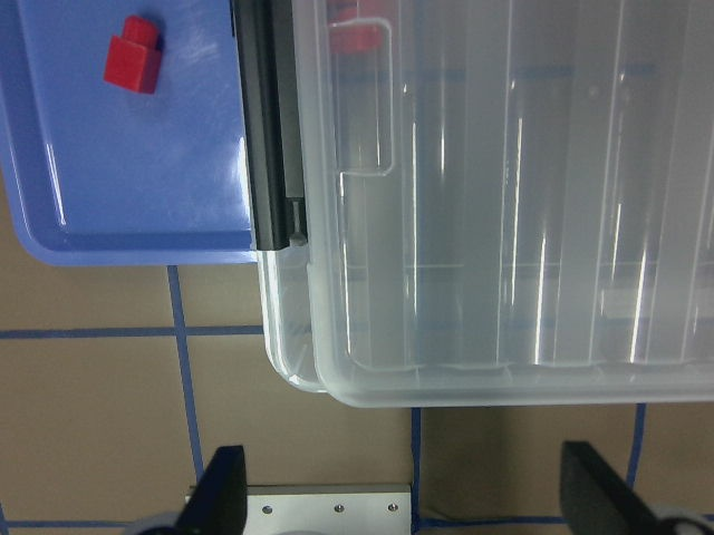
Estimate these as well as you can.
est. distance the spot at column 90, row 363 to the spot at column 330, row 476 (inches): 11.1
the spot at column 627, row 498 vs the spot at column 90, row 363 nearer camera: spot at column 627, row 498
depth at the spot at column 205, row 135 (inches): 18.5
closest between the spot at column 330, row 476 and the spot at column 233, row 47: spot at column 233, row 47
camera depth of the spot at column 22, row 84 (inches): 17.7
the spot at column 143, row 100 depth (inches): 18.1
